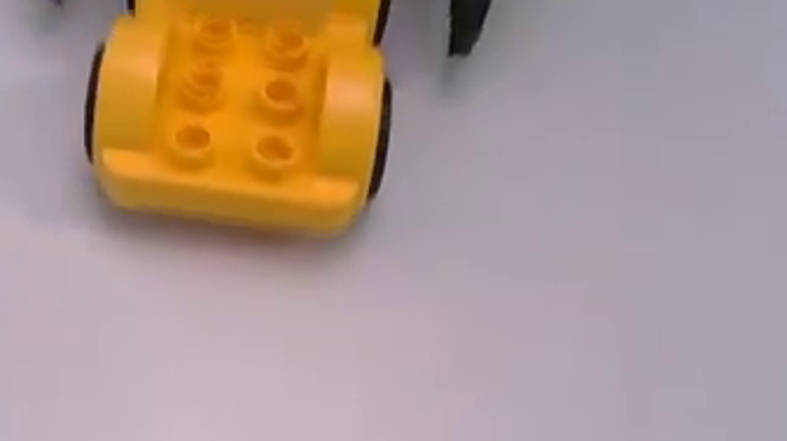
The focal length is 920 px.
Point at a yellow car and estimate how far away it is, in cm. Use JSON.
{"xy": [239, 96], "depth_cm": 19.0}
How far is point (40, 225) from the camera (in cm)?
19.2
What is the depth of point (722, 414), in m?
0.184
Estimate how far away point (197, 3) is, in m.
0.199
